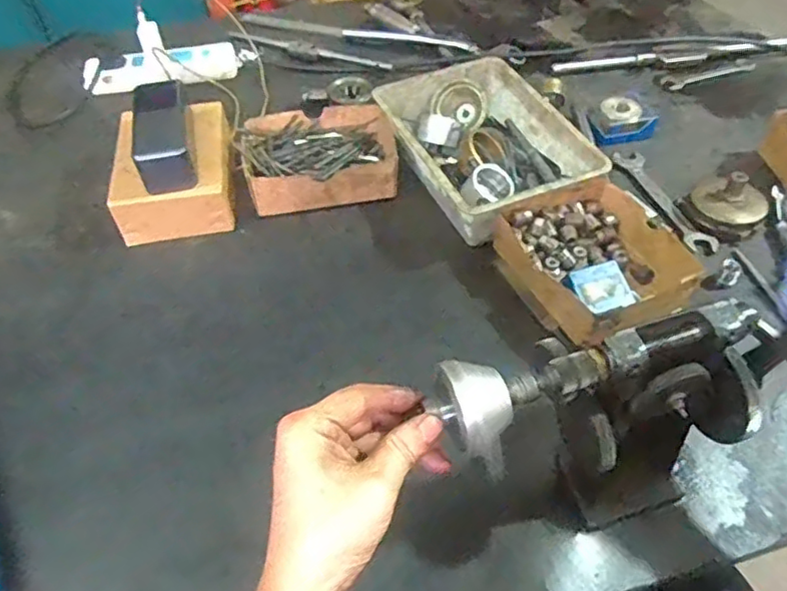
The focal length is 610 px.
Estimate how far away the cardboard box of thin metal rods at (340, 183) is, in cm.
71.8
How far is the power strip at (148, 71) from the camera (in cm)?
85.9
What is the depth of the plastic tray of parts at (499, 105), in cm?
70.2
